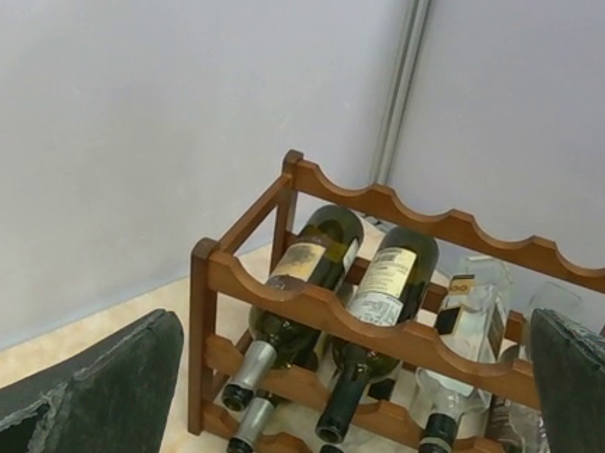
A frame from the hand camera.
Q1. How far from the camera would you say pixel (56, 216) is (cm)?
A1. 76.0 centimeters

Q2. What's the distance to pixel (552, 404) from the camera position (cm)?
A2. 12.7 centimeters

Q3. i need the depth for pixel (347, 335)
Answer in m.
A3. 0.542 meters

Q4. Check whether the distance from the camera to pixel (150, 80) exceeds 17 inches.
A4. yes

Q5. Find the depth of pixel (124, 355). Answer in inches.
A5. 4.5 inches

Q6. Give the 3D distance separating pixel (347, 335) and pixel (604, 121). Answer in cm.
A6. 51.7 centimeters

